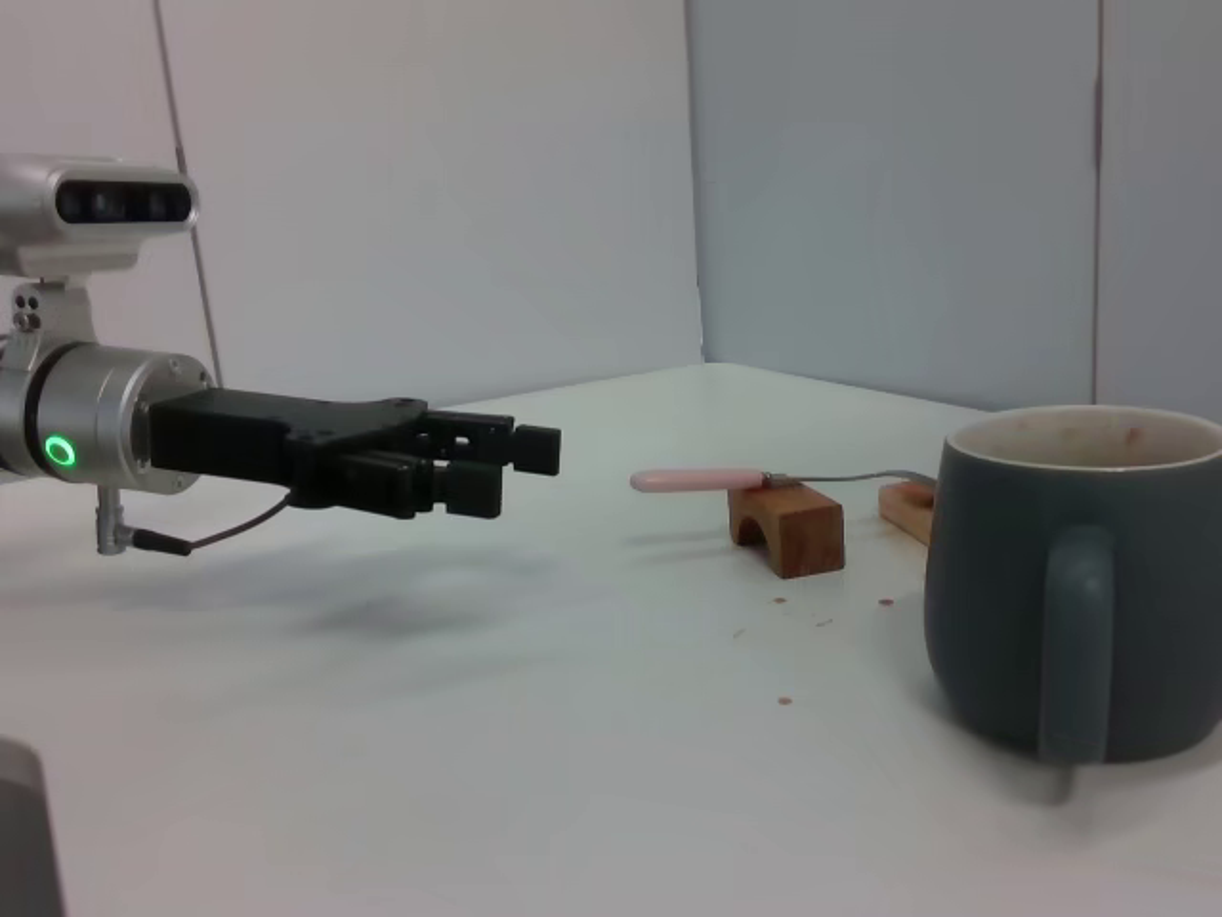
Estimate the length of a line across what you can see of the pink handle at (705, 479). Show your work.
True span ≈ 6.0 cm
Endpoints: (630, 482), (764, 478)
Span in the image = √((764 - 630)² + (482 - 478)²) = 134 px
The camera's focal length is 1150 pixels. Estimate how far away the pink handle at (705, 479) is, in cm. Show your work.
Depth = focal length · true span / span in the image = 1150 · 6.0 / 134 = 51.5 cm
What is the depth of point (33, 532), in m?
0.652
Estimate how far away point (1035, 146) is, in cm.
69.0
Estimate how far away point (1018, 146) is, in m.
0.701
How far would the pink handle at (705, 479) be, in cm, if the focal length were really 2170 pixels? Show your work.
Depth = focal length · true span / span in the image = 2170 · 6.0 / 134 = 97.2 cm
